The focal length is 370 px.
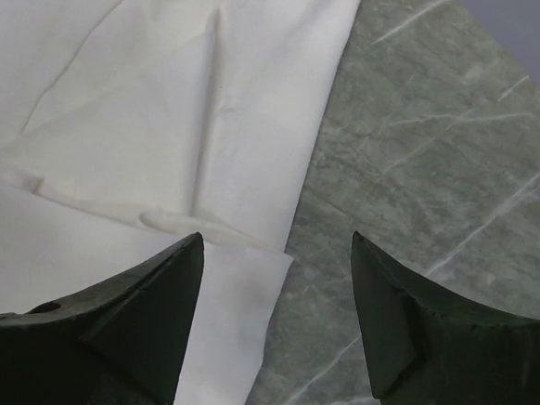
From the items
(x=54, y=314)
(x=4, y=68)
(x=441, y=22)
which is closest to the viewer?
(x=54, y=314)

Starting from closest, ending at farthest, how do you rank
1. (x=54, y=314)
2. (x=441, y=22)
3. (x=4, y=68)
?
(x=54, y=314) < (x=4, y=68) < (x=441, y=22)

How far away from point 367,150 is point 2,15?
218 mm

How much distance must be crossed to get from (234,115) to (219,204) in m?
0.05

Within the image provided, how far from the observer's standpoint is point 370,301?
4.45 inches

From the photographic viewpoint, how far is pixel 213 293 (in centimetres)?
22.5

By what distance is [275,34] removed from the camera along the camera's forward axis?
219 millimetres

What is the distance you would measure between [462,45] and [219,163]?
18.3 cm

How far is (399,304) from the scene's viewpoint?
0.08 meters

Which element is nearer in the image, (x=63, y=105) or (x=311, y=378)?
(x=63, y=105)

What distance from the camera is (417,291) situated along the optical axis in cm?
8.6

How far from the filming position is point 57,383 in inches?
2.46

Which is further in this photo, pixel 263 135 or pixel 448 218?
pixel 448 218

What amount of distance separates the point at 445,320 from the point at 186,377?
7.96 inches

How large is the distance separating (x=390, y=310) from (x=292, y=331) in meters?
0.16

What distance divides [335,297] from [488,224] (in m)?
0.12

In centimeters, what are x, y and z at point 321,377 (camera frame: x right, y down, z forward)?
(3.4, 11.6, 24.1)

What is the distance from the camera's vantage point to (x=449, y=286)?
0.825ft

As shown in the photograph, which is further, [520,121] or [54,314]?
[520,121]

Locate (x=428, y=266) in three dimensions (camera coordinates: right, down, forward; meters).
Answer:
(0.110, 0.044, 0.247)

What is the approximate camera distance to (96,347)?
71mm

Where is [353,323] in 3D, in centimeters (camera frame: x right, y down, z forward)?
(5.6, 8.1, 24.2)

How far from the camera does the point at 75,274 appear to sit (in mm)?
212
